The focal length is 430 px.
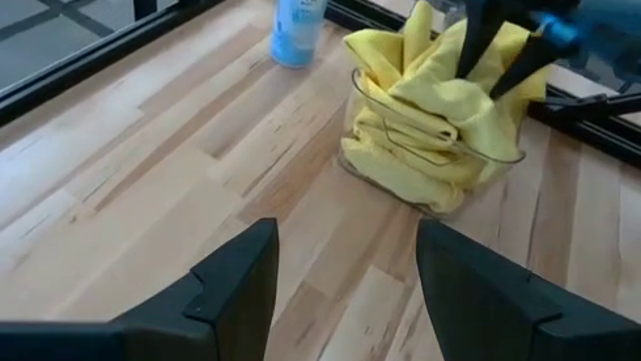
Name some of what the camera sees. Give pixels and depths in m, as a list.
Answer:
- yellow bin (436, 124): 0.370 m

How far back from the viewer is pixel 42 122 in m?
0.411

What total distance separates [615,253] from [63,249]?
54.3 centimetres

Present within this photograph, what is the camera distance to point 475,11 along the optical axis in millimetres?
373

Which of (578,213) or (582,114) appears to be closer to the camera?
(578,213)

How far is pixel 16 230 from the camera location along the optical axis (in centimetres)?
33.8

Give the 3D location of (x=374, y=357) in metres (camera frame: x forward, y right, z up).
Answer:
(0.338, 0.042, -0.139)

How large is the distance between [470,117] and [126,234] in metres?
0.312

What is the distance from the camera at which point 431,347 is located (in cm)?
35.2

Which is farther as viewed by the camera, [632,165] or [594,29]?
[632,165]

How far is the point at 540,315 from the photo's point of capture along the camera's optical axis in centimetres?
6.3

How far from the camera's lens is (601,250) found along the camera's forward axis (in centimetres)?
46.3

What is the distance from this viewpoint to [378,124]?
400mm

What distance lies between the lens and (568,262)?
0.442 m

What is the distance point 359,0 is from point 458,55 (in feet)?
1.065

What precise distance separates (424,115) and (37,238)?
339mm

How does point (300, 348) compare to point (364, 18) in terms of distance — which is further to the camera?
point (364, 18)

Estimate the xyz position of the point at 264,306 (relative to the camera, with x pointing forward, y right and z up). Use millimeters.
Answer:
(89, -12, -26)
